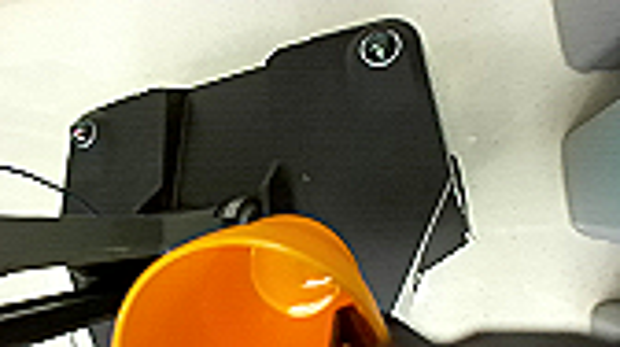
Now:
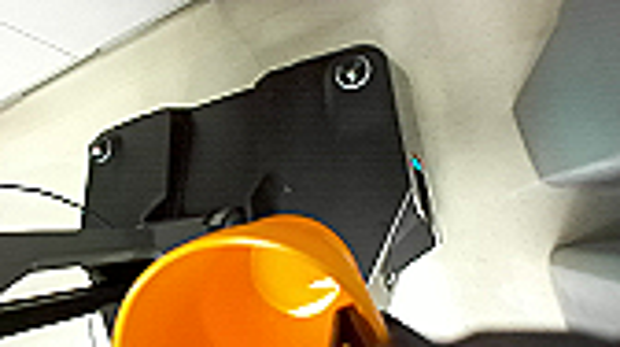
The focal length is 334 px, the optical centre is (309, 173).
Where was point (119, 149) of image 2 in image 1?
[106, 133]
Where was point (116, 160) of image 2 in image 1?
[102, 145]
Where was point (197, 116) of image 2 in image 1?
[197, 97]
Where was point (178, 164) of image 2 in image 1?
[176, 150]
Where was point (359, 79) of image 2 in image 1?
[388, 56]
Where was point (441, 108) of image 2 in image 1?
[459, 97]
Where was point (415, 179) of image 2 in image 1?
[451, 165]
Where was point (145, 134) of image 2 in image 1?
[135, 118]
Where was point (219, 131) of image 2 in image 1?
[222, 114]
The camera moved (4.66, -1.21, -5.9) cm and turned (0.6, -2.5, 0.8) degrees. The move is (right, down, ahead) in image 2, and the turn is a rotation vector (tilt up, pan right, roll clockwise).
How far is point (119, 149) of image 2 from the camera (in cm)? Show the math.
Match in image 1: (106, 133)
Lens distortion: small
Without the rotation = (106, 133) rotated by (-0.6, 2.5, -0.8) degrees = (125, 140)
Disparity in y = 140 - 149 = -9 px, too small to triangulate
Depth by eye ~ 68.0 cm
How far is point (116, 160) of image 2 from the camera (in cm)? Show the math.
Match in image 1: (102, 145)
Lens distortion: small
Without the rotation = (102, 145) rotated by (-0.6, 2.5, -0.8) degrees = (121, 152)
Disparity in y = 152 - 160 = -8 px, too small to triangulate
Depth by eye ~ 67.5 cm
